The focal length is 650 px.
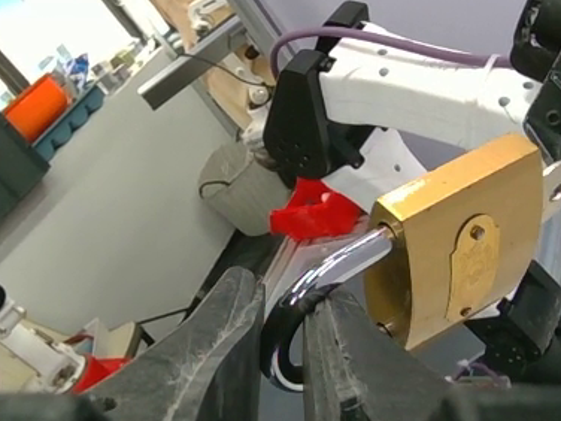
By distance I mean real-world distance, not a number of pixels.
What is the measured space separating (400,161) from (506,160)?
415 millimetres

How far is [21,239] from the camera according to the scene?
238.5 centimetres

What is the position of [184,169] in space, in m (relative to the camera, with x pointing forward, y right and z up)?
(3.004, -0.445, 0.192)

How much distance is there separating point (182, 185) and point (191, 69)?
1.97m

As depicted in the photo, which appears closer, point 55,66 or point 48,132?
point 48,132

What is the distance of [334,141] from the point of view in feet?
1.69

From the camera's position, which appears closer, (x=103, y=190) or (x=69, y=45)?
(x=103, y=190)

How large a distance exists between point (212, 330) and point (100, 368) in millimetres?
1097

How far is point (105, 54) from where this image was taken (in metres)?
3.20

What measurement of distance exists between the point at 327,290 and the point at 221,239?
2989 millimetres

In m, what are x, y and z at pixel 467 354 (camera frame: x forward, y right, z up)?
(0.747, 0.218, -0.167)

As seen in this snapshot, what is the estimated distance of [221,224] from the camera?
310.9 cm

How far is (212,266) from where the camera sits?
3.02 metres

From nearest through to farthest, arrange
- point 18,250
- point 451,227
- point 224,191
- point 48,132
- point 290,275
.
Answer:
1. point 451,227
2. point 290,275
3. point 18,250
4. point 48,132
5. point 224,191

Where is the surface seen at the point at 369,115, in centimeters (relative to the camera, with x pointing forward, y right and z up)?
(46.9, 6.5, 7.0)

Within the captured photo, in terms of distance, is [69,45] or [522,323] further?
[69,45]

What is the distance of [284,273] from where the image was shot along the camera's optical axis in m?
1.12

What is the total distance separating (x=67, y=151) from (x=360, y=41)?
7.653 ft

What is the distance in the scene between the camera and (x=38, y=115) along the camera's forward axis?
101.98 inches

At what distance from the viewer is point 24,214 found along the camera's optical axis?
242.0cm

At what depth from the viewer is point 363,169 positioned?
21.26 inches

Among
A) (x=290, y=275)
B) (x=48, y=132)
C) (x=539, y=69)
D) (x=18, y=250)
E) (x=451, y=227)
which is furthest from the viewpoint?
(x=48, y=132)
